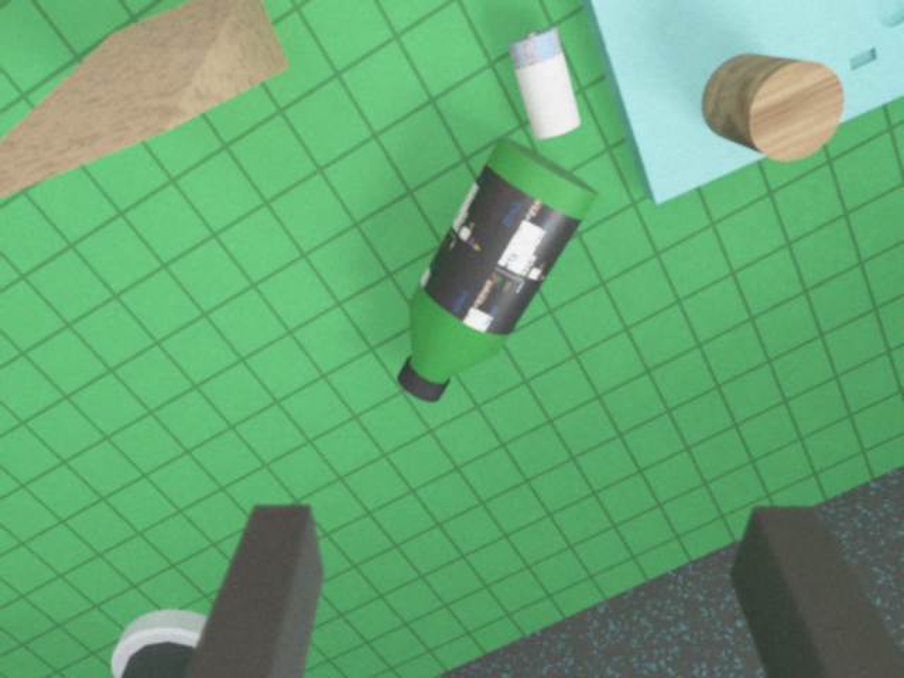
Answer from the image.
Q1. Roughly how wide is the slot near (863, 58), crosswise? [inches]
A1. 0.3

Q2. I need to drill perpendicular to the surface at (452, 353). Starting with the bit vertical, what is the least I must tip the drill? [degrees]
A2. 29

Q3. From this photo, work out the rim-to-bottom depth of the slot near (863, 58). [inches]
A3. 0.2

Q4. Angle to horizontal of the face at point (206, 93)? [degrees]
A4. 90

